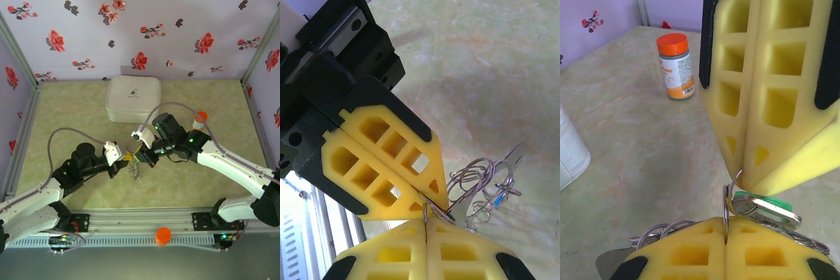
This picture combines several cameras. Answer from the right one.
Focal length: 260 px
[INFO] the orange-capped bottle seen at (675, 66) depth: 43.5 centimeters
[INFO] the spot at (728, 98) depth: 8.4 centimeters
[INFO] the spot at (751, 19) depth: 6.8 centimeters
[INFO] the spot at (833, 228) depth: 27.3 centimeters
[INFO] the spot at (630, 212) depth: 32.1 centimeters
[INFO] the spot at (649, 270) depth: 6.0 centimeters
